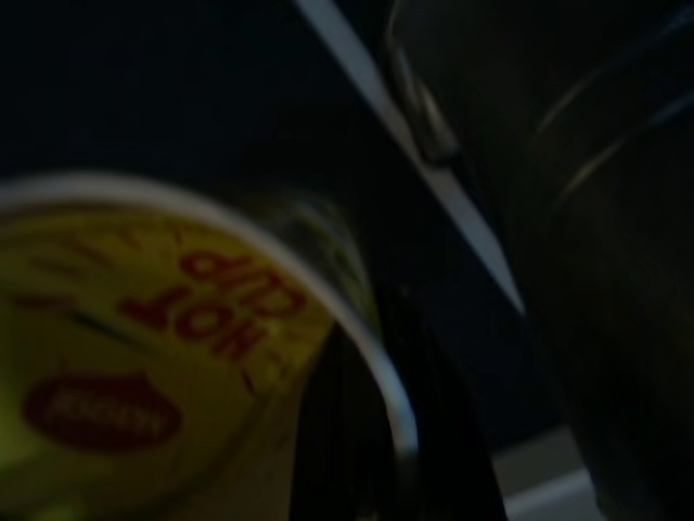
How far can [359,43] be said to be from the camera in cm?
53.8

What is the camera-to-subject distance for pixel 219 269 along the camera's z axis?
0.087 m

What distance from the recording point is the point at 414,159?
0.601 meters

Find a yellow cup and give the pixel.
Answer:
(164, 359)

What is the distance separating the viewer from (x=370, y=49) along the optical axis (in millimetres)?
539

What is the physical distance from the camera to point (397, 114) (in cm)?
56.8

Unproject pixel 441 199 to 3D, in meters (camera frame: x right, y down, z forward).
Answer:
(0.131, -0.082, 0.625)

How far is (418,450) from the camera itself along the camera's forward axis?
2.38 inches

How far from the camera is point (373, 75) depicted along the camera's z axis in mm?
550

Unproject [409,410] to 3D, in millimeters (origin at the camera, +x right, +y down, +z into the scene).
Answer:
(9, 22, 62)

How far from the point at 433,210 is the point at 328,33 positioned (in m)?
0.268

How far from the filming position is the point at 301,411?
0.067m

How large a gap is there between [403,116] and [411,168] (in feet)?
0.231
